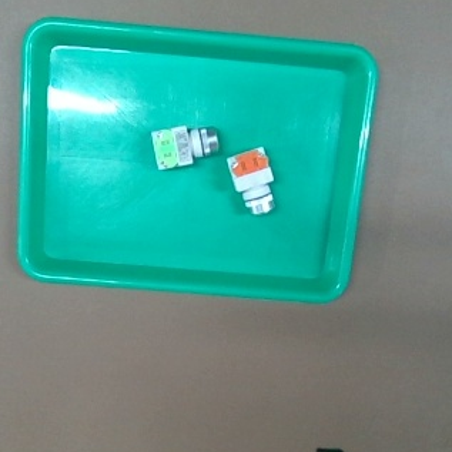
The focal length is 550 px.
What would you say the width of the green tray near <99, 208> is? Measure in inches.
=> 13.3 inches
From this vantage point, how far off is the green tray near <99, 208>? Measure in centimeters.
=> 56.9 centimeters
